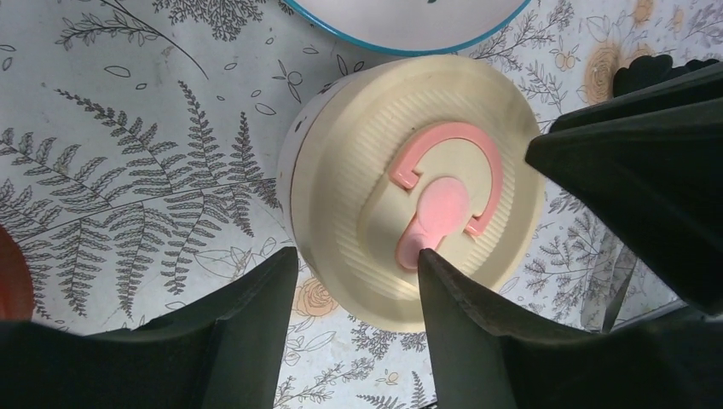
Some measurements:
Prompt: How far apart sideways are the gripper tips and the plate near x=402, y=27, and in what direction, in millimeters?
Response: 21 millimeters right.

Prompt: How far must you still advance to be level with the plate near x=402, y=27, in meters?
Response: Around 0.100 meters.

